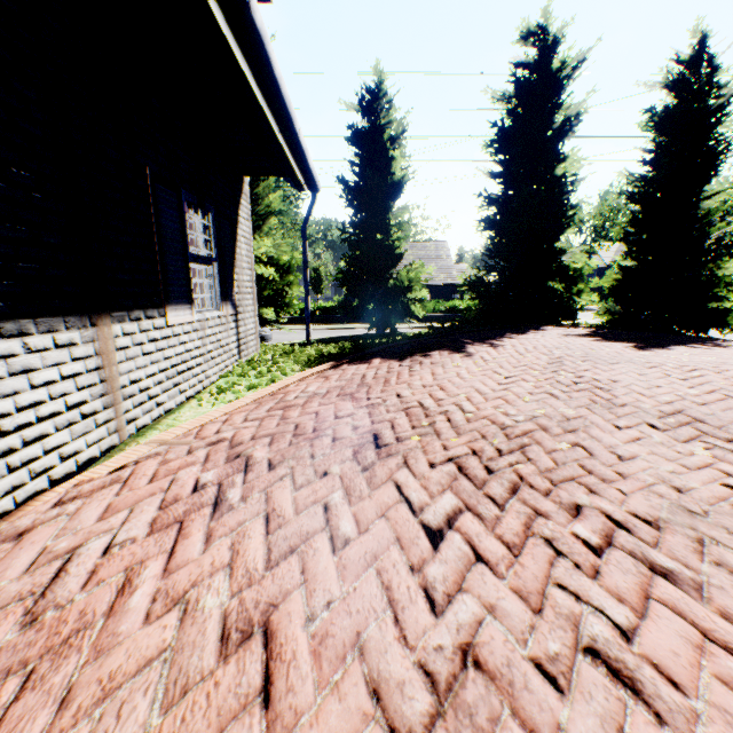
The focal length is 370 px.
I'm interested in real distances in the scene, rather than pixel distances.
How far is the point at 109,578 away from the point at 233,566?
59 centimetres

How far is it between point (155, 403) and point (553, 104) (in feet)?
51.0

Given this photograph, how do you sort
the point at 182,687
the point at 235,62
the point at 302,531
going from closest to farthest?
the point at 182,687, the point at 302,531, the point at 235,62

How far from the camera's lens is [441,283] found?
33812 millimetres

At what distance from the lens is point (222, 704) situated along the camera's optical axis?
4.05ft

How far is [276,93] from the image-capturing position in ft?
11.9

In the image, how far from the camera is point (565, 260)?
13.6 meters

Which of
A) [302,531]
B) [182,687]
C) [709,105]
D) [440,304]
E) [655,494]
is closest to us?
[182,687]

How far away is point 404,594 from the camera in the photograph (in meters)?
1.65

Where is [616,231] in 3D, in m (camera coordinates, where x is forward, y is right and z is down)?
(14.23, 9.72, -5.23)

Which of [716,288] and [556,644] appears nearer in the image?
[556,644]

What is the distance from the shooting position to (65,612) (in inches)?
63.3

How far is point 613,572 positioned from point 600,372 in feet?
13.0

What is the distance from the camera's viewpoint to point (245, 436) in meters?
3.44

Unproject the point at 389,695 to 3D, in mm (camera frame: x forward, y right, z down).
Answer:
(1247, 80, 1120)

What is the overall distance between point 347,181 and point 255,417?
11.3m

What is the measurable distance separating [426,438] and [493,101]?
15.2 m

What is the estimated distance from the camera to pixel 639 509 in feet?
7.25

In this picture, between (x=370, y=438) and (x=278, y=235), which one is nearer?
(x=370, y=438)

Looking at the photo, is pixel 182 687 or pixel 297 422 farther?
pixel 297 422

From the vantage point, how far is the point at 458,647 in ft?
4.61

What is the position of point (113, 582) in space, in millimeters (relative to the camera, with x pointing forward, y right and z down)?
(1765, -1216, 1039)

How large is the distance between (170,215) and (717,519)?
5.40m
